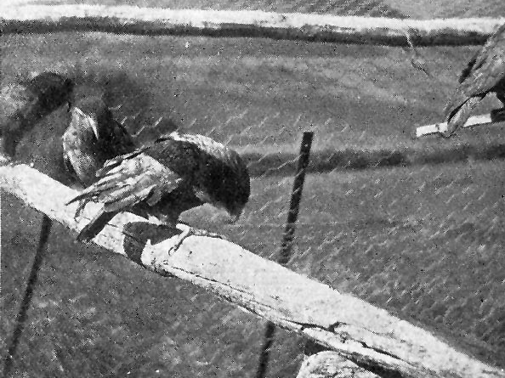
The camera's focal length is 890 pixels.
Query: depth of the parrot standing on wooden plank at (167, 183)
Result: Roughly 182.4 cm.
